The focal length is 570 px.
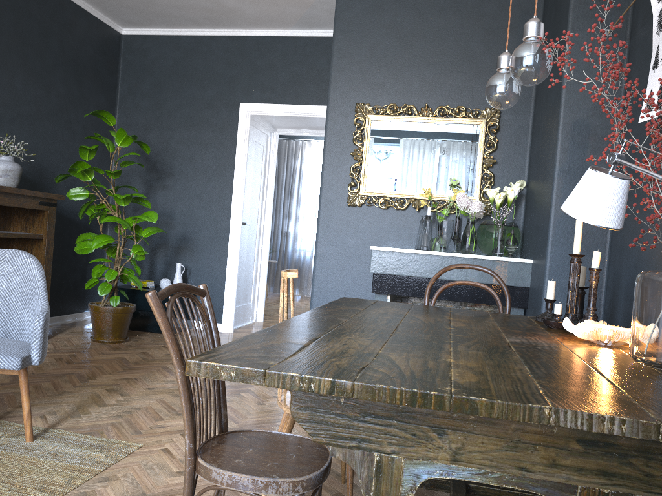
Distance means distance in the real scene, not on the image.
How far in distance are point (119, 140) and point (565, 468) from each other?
4.42 m

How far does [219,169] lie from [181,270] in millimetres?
1092

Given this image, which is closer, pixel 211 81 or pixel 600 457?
pixel 600 457

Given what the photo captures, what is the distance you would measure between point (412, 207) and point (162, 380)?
2.11 m

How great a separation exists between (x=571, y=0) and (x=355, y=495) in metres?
2.63

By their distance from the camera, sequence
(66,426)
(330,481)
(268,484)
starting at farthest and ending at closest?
(66,426) > (330,481) > (268,484)

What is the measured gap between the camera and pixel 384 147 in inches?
167

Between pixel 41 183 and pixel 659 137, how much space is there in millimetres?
4907

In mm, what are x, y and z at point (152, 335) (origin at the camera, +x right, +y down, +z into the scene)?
(-1620, 711, 5195)

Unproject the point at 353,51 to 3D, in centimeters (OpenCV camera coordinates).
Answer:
(17, -155, 430)

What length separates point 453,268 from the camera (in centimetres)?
280

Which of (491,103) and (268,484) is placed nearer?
(268,484)

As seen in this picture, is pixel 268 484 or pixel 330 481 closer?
pixel 268 484

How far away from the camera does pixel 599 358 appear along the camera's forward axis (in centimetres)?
147

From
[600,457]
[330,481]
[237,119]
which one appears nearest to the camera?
[600,457]

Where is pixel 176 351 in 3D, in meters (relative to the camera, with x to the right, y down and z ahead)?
(-0.38, 0.23, 1.41)

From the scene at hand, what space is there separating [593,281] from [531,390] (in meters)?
1.17

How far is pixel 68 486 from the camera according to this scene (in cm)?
208

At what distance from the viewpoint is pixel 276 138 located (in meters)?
6.58

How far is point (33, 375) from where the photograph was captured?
353cm

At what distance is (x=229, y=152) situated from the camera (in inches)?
225

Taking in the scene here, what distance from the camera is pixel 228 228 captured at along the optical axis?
5.71 metres

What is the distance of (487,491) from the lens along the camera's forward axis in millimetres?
2279
